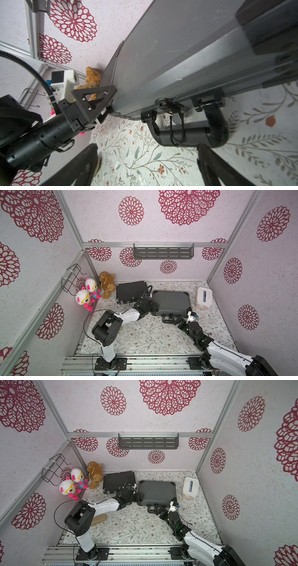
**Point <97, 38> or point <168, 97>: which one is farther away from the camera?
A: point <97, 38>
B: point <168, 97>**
A: point <97, 38>

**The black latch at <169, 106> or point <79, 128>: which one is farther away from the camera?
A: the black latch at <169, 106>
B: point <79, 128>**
B: point <79, 128>

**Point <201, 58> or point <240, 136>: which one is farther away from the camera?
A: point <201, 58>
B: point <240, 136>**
B: point <240, 136>

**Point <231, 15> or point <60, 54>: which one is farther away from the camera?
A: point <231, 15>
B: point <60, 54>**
B: point <60, 54>

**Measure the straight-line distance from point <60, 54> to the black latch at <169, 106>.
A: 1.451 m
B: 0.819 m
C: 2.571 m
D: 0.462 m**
B: 0.819 m

